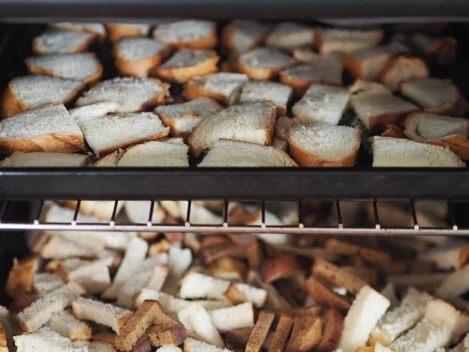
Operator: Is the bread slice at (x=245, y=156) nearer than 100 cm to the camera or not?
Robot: yes
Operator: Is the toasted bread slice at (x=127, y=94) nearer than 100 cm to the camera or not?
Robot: yes
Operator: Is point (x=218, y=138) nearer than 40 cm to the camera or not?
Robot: no
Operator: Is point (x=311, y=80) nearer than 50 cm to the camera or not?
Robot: no
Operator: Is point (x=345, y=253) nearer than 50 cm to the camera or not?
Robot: no
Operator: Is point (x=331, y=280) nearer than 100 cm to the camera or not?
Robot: yes
